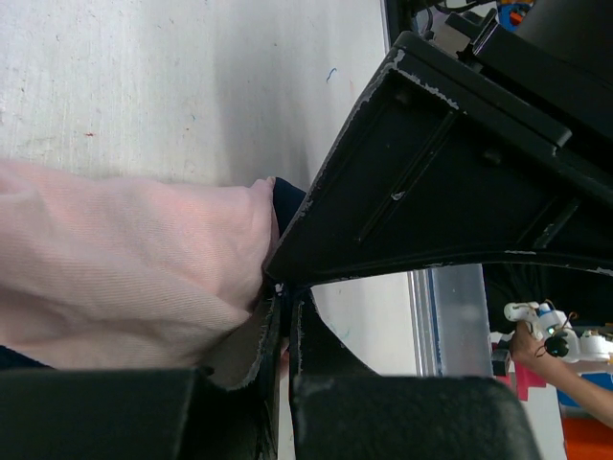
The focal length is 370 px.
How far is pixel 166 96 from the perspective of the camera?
0.12 metres

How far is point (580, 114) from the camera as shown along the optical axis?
3.65 inches

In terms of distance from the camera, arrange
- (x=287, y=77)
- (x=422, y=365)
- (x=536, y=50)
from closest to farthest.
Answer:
1. (x=536, y=50)
2. (x=287, y=77)
3. (x=422, y=365)

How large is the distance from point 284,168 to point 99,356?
11.8 centimetres

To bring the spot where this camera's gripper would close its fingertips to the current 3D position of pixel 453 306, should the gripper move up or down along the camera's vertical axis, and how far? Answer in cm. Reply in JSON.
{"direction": "down", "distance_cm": 7.1}

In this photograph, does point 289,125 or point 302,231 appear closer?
point 302,231

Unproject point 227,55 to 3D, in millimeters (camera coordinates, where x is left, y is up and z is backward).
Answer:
(35, 74, -154)

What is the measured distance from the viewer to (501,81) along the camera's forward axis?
0.10m

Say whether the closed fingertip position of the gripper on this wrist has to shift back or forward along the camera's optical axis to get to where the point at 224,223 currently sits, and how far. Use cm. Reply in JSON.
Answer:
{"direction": "back", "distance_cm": 2.9}

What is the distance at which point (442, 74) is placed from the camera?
9.4 centimetres

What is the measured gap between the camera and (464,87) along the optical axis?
0.09m

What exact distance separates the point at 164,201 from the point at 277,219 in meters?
0.05

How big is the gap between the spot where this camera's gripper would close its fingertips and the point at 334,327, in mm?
67

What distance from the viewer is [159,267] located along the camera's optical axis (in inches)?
3.91

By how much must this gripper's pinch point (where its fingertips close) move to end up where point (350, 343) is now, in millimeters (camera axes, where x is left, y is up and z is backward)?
(-30, -41, -72)

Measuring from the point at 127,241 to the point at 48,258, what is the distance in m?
0.02

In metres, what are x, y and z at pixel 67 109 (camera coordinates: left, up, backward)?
(0.063, 0.031, -0.094)

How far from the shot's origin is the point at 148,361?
0.327ft

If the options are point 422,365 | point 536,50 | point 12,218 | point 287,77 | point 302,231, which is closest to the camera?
point 12,218

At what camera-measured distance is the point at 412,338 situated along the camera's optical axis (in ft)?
1.09

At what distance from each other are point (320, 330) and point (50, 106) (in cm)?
8.8

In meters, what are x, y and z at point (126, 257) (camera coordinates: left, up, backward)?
(0.047, -0.006, -0.093)

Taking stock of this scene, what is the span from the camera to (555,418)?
1837 millimetres

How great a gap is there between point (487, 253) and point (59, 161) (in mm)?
115

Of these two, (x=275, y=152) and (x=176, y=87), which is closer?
(x=176, y=87)

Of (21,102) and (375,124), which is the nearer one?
(21,102)

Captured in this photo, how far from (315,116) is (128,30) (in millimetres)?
122
